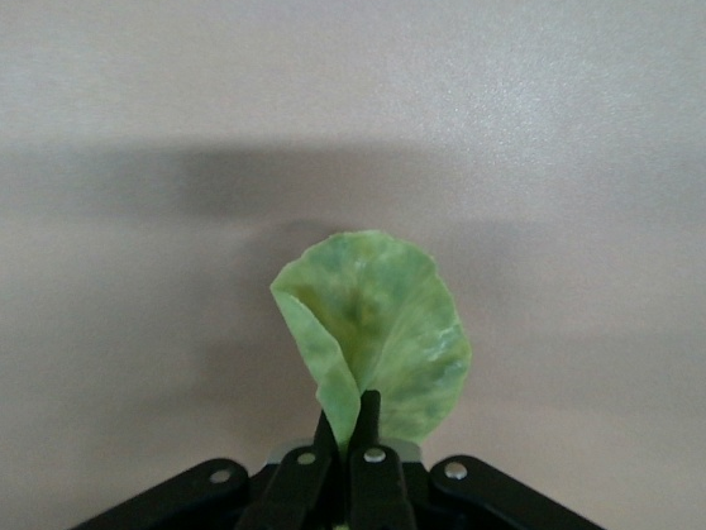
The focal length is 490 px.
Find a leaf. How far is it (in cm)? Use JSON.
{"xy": [363, 300], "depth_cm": 15.6}
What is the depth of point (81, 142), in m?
0.19
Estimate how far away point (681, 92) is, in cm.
18.3
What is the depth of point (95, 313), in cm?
20.3
